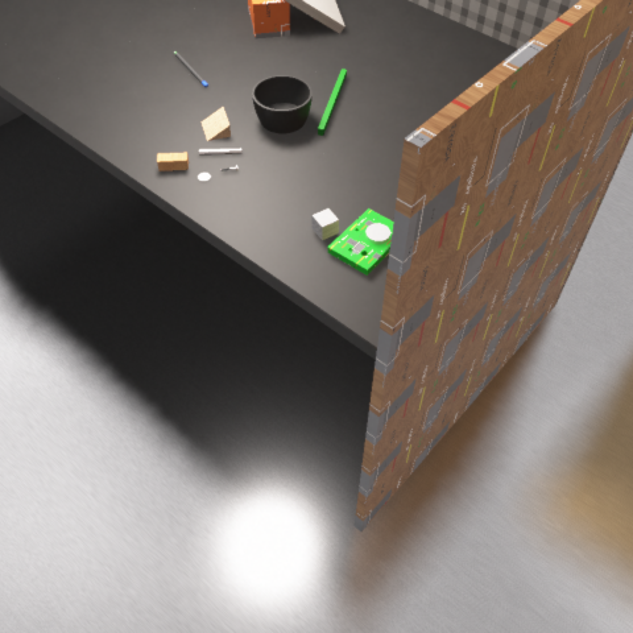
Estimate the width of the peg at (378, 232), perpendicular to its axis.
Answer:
38mm
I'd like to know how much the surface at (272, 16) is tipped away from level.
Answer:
90 degrees
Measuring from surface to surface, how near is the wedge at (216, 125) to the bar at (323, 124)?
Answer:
158mm
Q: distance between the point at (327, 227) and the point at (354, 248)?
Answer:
54mm
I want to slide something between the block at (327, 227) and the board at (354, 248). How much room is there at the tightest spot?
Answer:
12mm
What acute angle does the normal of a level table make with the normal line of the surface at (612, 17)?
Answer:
90 degrees
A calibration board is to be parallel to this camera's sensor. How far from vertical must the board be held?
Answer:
52 degrees
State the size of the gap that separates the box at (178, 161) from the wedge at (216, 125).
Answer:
64mm
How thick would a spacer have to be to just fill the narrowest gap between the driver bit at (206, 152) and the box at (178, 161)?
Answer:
24mm
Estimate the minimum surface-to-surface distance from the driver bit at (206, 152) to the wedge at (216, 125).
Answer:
32mm
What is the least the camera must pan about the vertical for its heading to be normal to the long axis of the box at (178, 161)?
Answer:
5 degrees
